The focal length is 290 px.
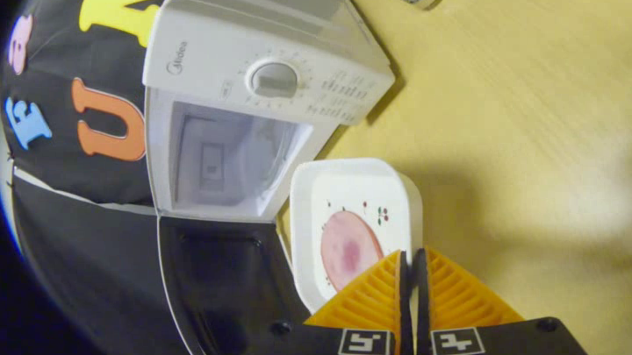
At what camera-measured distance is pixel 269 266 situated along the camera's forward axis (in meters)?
0.482

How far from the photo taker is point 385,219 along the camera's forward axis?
0.544 ft

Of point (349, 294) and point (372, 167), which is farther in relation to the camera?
point (372, 167)

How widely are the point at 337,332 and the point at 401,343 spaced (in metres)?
0.020

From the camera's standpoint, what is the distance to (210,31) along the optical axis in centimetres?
16.7

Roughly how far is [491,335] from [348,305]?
5.5 centimetres

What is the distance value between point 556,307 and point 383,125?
0.806 ft

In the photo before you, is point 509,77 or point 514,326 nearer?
point 514,326

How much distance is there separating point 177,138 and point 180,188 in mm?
135

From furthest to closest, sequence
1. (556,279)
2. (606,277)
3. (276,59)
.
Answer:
(276,59), (556,279), (606,277)

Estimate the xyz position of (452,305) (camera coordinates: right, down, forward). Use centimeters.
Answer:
(4.5, 5.6, 8.6)

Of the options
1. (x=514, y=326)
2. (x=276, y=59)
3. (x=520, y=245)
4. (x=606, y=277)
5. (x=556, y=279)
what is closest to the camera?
(x=514, y=326)

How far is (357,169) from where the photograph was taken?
17.7 cm

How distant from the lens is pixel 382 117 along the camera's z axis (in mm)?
285

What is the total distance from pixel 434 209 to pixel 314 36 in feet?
0.621

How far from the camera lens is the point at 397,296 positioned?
0.100m

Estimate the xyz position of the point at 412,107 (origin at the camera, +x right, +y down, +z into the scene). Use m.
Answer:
(0.089, -0.074, 0.243)

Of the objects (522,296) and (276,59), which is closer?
(522,296)

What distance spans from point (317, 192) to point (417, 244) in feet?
0.396

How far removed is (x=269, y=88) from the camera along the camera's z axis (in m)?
0.207

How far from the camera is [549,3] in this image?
0.364ft

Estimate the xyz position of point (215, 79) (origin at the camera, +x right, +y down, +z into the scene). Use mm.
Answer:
(-88, -86, 212)

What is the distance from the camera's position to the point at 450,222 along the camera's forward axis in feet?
0.645
